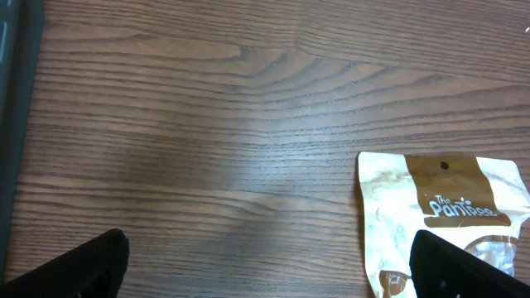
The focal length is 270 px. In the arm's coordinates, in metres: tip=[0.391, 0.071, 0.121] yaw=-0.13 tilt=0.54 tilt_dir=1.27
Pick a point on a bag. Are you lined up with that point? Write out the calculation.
Bag: pixel (457, 197)
Where the gripper would land: (248, 202)
Error right in the picture ≈ 0.176 m
Error up in the picture ≈ 0.005 m
Picture right, in the arm's axes = (cos(yaw), sin(yaw)) = (cos(-0.13), sin(-0.13)) = (0.992, -0.130)
Picture up, in the arm's axes = (-sin(yaw), cos(yaw)) = (0.130, 0.992)
Move = error right · picture right + error up · picture up = 0.176 · (0.992, -0.130) + 0.005 · (0.130, 0.992) = (0.175, -0.018) m
Target = tip + move = (0.391, 0.071) + (0.175, -0.018) = (0.566, 0.053) m
Distance to move = √(0.175² + (-0.018)²) = 0.176 m
Lined up (within 0.02 m)? 0.176 ≥ 0.02, so no
